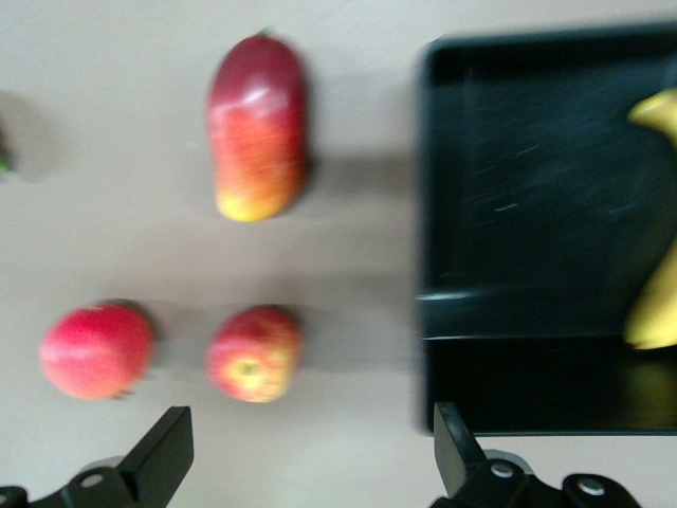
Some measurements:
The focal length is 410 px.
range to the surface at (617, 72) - 26.8 cm.
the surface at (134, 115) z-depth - 29.9 cm.
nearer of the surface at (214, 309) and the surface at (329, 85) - The surface at (329, 85).
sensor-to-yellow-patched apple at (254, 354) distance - 30.8 cm.
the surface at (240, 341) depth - 30.9 cm.
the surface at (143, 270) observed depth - 35.2 cm.
